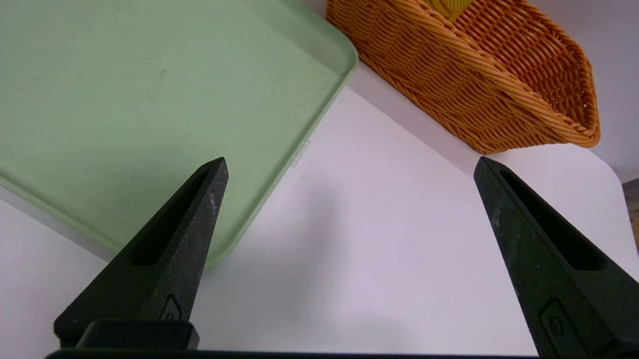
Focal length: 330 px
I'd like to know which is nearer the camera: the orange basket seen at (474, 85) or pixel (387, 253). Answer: Pixel (387, 253)
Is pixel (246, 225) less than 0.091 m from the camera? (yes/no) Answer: No
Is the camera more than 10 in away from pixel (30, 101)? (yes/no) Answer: No
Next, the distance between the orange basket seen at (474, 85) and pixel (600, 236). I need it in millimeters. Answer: Roughly 252 mm
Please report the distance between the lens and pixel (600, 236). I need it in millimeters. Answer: Roughly 362 mm
